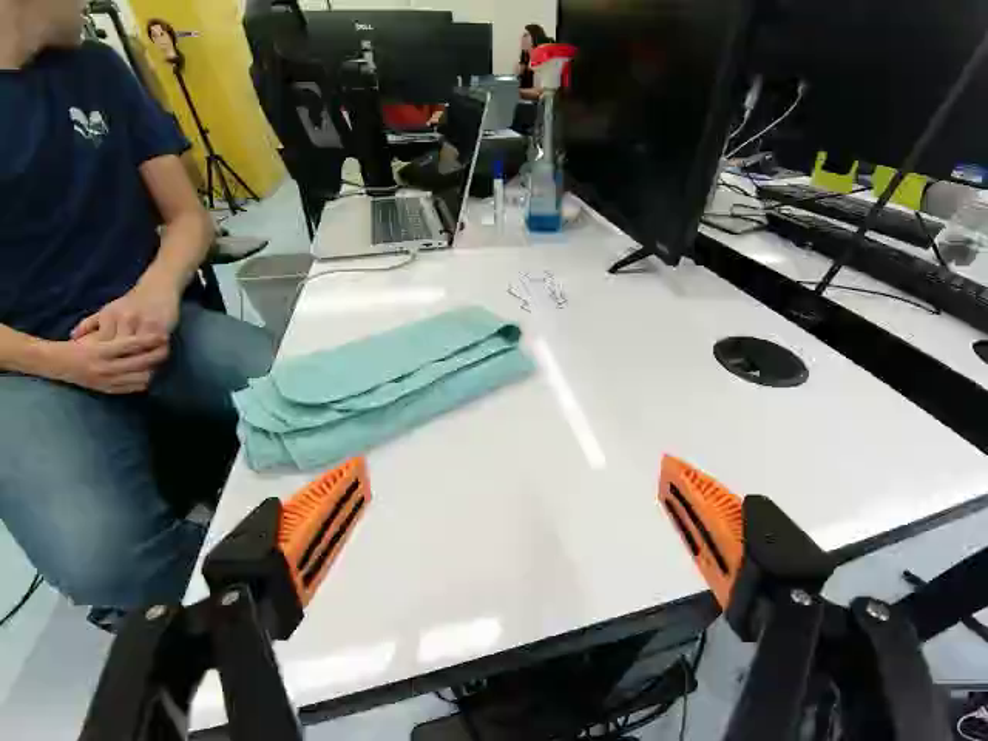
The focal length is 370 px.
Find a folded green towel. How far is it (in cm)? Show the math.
Pixel: (388, 385)
Edge pixels: (242, 433), (518, 341)
Span in the image = √((518 - 242)² + (433 - 341)²) = 291 px
Actual span ≈ 25.1 cm
Depth = focal length × actual span / span in the image = 370 × 25.1 / 291 = 31.9 cm
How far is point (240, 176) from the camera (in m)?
3.071
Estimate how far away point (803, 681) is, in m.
0.084
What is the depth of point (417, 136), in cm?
166.1
